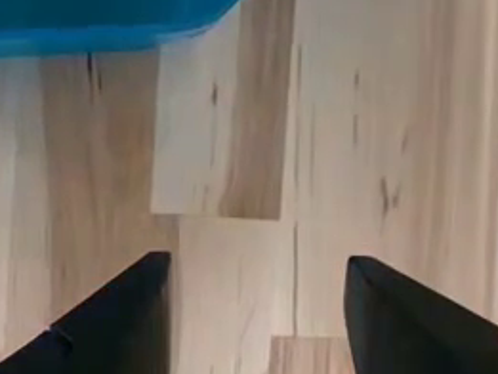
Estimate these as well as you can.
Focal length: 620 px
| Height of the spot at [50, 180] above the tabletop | 0.0 inches |
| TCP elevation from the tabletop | 3.9 inches |
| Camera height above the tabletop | 8.1 inches |
